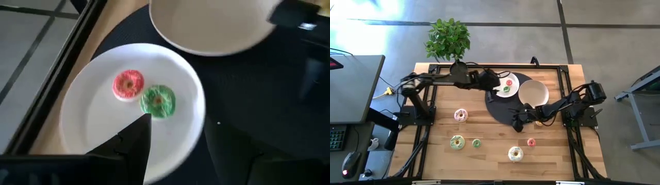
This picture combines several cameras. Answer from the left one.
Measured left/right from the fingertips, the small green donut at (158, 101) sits 2.1cm left.
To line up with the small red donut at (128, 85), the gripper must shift left.
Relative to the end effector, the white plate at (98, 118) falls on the left.
